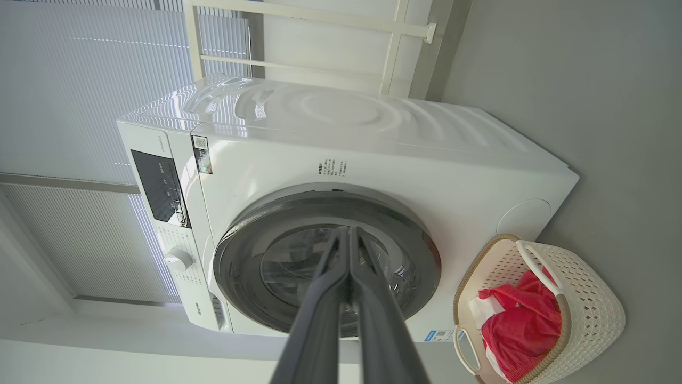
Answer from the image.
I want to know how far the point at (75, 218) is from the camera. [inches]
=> 62.8 inches
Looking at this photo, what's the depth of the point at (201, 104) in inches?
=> 19.5 inches
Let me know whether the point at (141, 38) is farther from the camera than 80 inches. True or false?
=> False
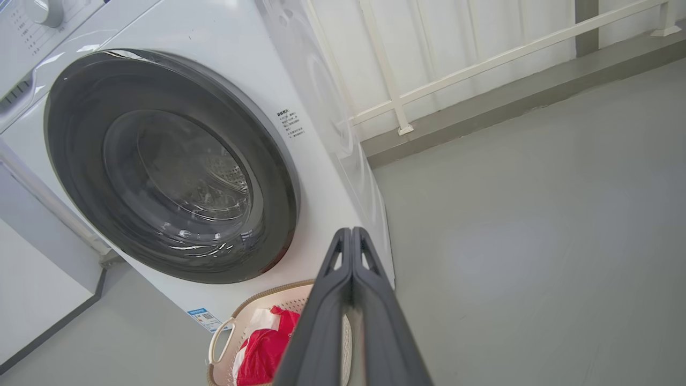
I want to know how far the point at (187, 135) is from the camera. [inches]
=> 18.2 inches
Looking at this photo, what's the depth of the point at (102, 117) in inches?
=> 16.6 inches
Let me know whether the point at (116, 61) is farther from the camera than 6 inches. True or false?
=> True
